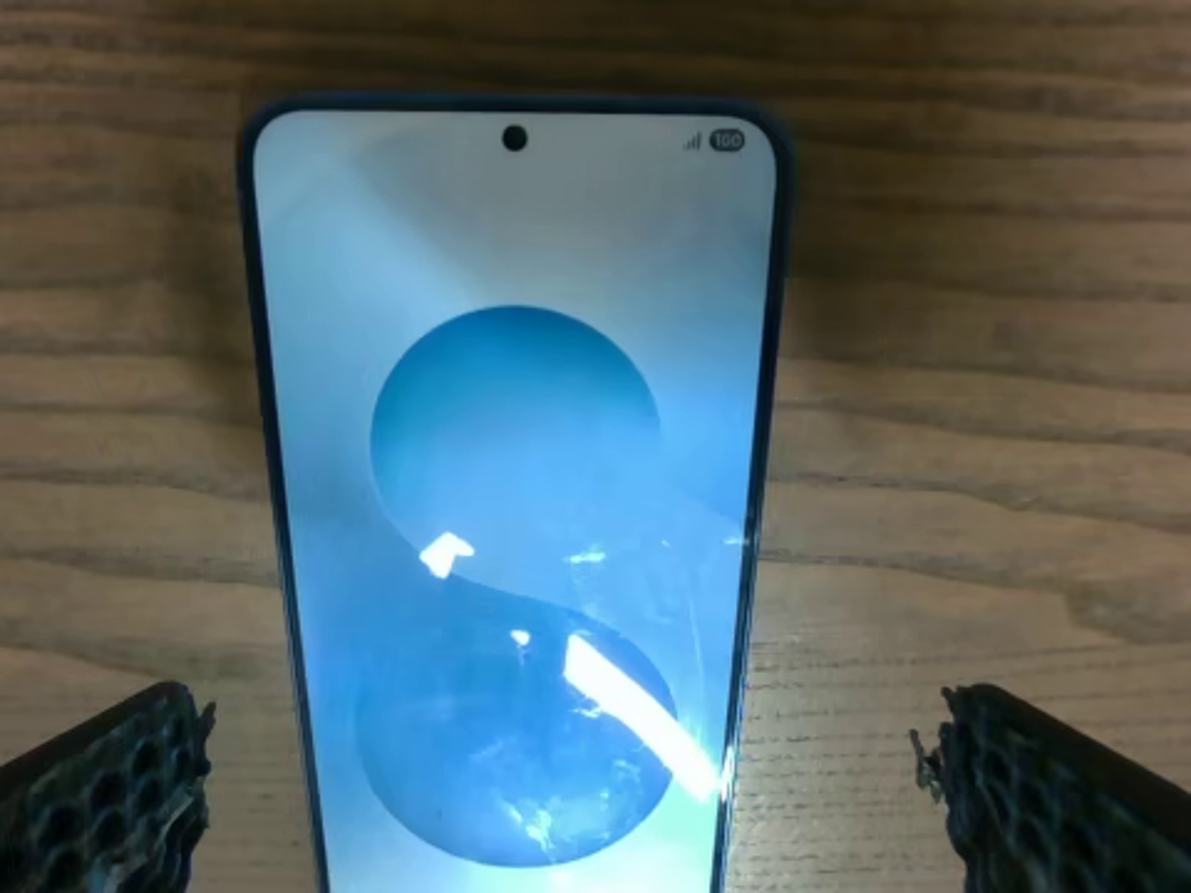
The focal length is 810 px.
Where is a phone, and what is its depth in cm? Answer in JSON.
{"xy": [519, 249], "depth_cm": 11.2}
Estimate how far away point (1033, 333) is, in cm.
12.6
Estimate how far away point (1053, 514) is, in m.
0.14
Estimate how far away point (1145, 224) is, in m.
0.12
